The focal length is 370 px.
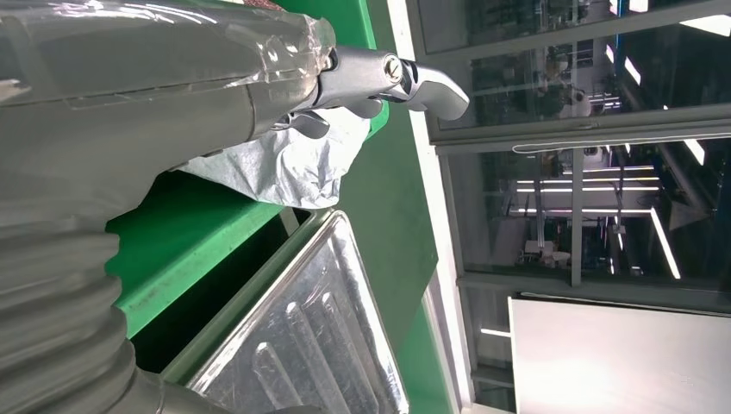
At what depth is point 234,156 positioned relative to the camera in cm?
20.0

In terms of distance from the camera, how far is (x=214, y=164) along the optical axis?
201 mm

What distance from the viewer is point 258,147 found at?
20.2 centimetres

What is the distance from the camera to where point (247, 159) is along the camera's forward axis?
201 millimetres
